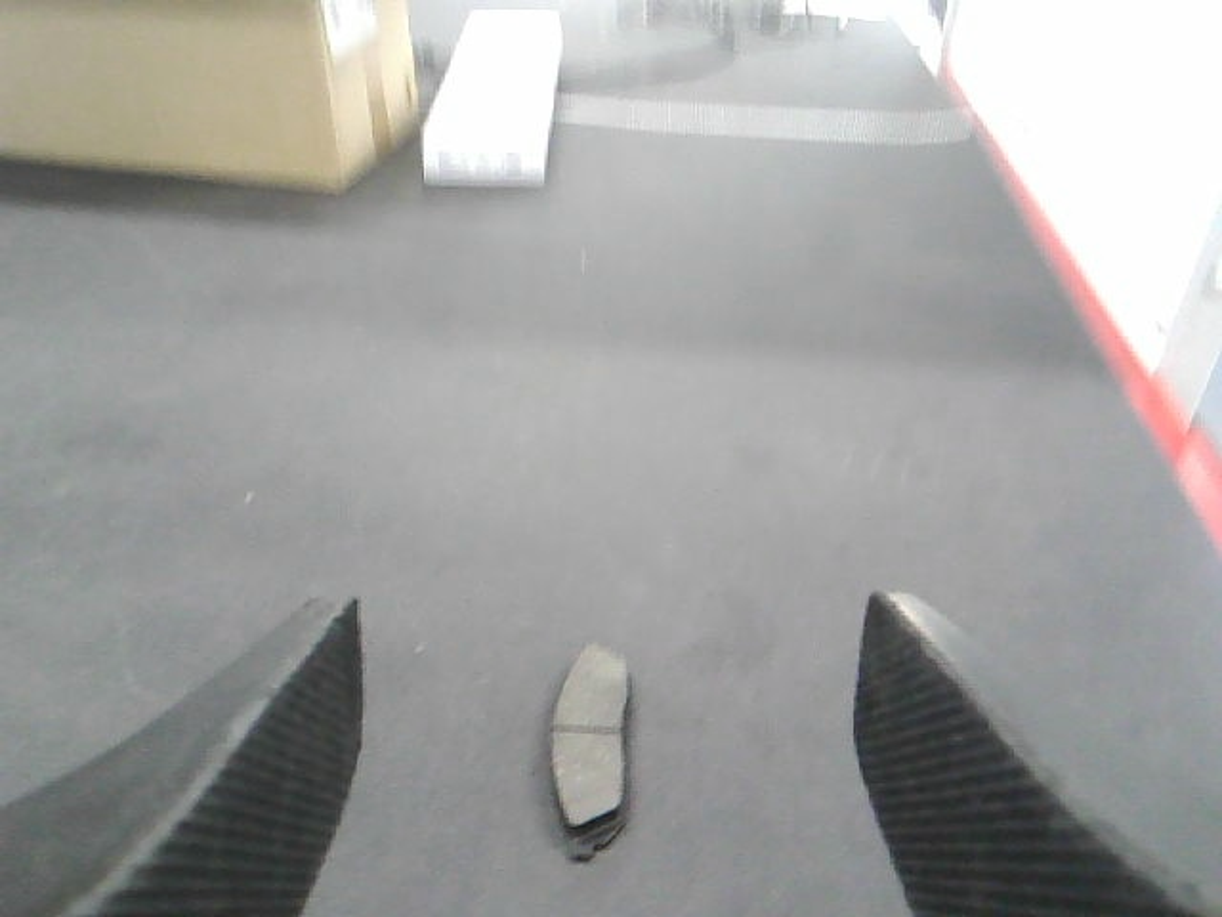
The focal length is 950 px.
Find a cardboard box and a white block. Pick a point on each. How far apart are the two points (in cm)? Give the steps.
Cardboard box: at (291, 94), depth ≈ 100.9 cm
White block: at (485, 134), depth ≈ 107.8 cm
Gap across the image ≈ 19.7 cm
Depth gap = 107.8 - 100.9 = 6.9 cm
Distance = √(gap across the image² + depth gap²) = √(19.7² + 6.9²) = 20.9 cm
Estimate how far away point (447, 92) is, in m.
1.202
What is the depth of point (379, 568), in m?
0.556
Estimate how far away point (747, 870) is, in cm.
40.5
